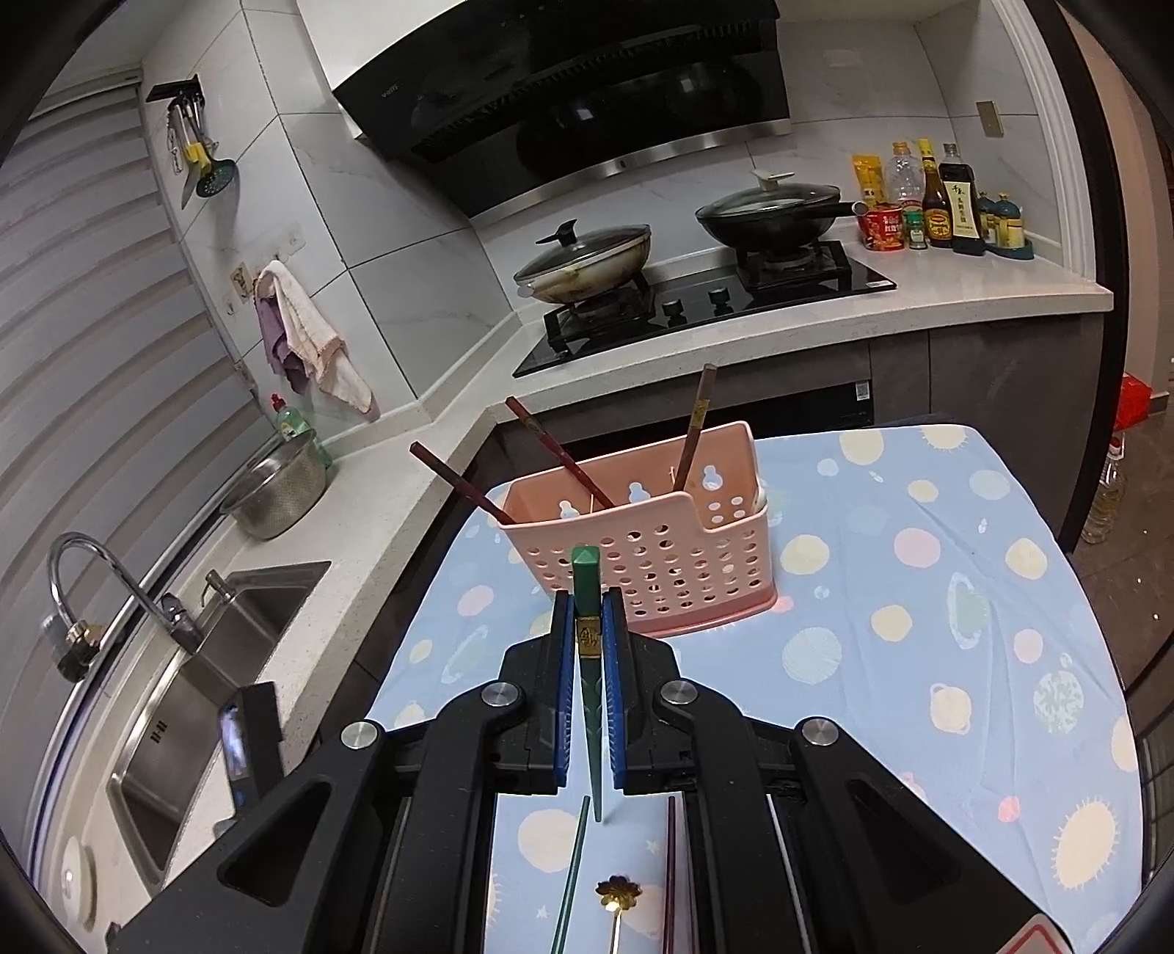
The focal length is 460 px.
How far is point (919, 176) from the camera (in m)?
0.69
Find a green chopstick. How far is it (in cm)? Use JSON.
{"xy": [585, 558], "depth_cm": 11.2}
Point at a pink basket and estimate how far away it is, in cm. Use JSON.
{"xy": [687, 558], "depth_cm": 31.1}
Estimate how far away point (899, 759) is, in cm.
20.3
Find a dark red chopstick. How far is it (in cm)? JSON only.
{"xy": [417, 448], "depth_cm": 28.5}
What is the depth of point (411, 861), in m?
0.04
